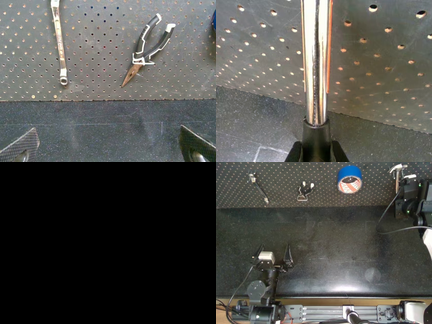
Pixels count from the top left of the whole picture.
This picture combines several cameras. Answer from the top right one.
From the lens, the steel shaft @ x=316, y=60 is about 7.0 cm away.
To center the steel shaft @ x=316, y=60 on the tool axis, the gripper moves 0.0 cm right and 5.3 cm up.
